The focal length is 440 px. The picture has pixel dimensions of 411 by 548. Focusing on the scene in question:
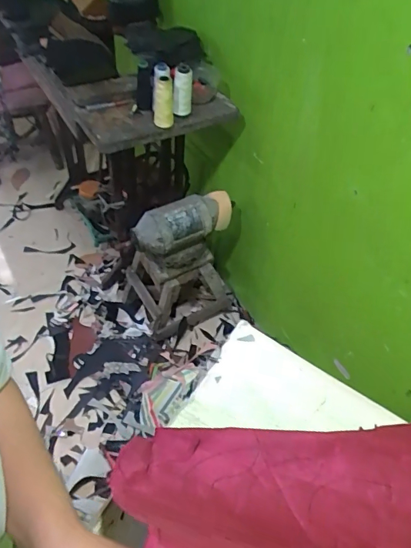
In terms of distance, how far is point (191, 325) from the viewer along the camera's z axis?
1.55 metres

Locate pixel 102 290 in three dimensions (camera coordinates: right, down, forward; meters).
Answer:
(-0.375, 0.060, 1.593)

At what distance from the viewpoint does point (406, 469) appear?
0.55 m

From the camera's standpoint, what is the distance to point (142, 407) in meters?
1.35

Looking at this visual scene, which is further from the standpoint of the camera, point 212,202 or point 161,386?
point 161,386

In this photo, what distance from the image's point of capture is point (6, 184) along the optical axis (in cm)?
198.2

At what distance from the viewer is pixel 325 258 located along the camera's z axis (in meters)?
1.16

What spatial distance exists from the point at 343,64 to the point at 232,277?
0.83 metres

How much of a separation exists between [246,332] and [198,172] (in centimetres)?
99.1

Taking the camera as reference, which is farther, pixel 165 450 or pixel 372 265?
pixel 372 265

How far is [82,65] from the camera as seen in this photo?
1.10 metres

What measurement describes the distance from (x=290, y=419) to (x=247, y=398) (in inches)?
2.57

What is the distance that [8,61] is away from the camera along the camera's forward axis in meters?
1.71

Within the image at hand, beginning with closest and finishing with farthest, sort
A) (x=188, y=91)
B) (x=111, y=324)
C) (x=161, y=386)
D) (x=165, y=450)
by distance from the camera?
(x=165, y=450) → (x=188, y=91) → (x=161, y=386) → (x=111, y=324)

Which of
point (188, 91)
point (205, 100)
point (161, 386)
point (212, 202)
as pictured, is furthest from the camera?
point (161, 386)

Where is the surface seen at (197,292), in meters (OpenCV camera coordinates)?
(-0.030, 0.068, 1.648)

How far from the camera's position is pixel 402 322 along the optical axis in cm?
98.5

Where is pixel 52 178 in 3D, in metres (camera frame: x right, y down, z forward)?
(-0.694, -0.432, 1.985)

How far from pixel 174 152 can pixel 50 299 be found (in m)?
0.69

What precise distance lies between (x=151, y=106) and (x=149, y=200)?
0.43m

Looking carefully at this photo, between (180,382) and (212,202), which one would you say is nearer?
(212,202)

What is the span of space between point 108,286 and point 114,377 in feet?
1.17

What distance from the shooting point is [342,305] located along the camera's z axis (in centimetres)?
116.0
